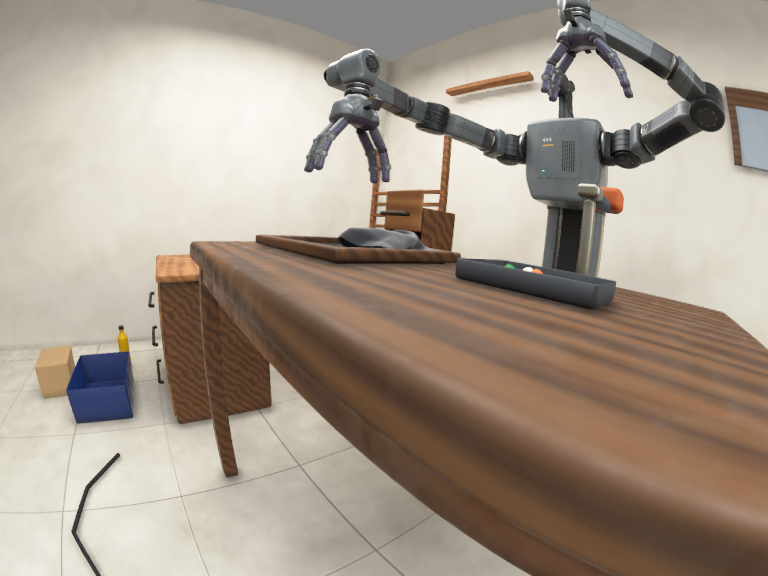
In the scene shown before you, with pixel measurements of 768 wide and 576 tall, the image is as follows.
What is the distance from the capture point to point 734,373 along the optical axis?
11.9 cm

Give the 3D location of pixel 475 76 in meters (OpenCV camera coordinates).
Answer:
(0.692, -1.599, 1.997)

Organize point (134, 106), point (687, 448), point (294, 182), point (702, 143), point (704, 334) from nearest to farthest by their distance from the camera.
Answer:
point (687, 448), point (704, 334), point (702, 143), point (134, 106), point (294, 182)

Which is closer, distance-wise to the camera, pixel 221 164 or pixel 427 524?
pixel 427 524

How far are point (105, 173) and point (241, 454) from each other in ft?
6.337

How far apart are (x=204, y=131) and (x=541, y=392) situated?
8.058 ft

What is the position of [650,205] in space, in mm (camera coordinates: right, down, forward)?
(1403, -434, 1242)

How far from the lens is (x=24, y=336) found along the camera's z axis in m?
1.176

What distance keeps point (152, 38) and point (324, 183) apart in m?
1.881

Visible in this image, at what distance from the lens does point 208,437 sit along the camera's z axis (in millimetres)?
1071

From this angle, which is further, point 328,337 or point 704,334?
point 704,334

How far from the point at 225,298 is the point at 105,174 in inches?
76.64

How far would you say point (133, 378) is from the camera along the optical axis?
1307 mm

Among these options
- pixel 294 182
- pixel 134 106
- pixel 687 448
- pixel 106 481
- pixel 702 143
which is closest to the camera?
pixel 687 448

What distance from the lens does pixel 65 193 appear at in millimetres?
1278

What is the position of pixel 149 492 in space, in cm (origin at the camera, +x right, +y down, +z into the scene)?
(-76.7, 66.9, 70.0)

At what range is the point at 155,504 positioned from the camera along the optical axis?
66.3 cm

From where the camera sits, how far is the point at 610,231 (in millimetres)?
1441

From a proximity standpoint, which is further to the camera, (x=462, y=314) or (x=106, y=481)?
(x=106, y=481)

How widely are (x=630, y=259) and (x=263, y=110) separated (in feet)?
8.640

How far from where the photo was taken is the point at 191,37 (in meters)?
1.531

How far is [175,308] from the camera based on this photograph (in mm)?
1034

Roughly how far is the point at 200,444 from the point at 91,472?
18.76 inches
